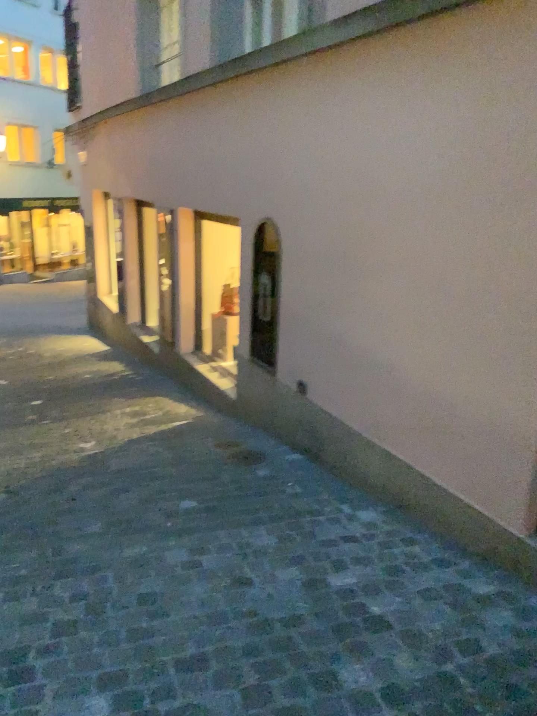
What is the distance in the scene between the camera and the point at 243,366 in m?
4.84

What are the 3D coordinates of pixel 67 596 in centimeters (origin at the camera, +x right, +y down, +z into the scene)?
(-78, 96, 231)

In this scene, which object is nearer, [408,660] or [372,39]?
[408,660]

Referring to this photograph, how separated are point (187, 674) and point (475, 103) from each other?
2349mm

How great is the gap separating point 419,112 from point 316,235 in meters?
1.08

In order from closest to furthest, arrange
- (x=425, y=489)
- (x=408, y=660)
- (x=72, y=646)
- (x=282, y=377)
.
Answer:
(x=408, y=660), (x=72, y=646), (x=425, y=489), (x=282, y=377)

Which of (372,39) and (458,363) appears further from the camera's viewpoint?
(372,39)

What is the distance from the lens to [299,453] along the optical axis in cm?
395

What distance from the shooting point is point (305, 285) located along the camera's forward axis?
12.5 ft

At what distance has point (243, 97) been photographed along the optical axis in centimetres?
448

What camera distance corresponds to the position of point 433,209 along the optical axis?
266cm

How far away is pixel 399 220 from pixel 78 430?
2.89 metres

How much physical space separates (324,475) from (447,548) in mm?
1033

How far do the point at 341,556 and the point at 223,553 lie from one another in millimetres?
513

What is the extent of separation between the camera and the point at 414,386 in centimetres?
292

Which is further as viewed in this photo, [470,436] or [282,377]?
[282,377]

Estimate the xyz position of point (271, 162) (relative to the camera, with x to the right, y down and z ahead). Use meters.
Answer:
(0.03, -1.30, 4.11)

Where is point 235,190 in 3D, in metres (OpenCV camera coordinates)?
(-0.26, -1.29, 4.78)

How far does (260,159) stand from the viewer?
4270 millimetres

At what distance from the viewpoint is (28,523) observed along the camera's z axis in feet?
9.73

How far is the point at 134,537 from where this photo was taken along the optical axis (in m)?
2.79

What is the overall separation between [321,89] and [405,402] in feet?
6.13

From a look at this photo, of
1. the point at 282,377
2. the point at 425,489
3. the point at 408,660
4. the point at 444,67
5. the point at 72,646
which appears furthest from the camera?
the point at 282,377
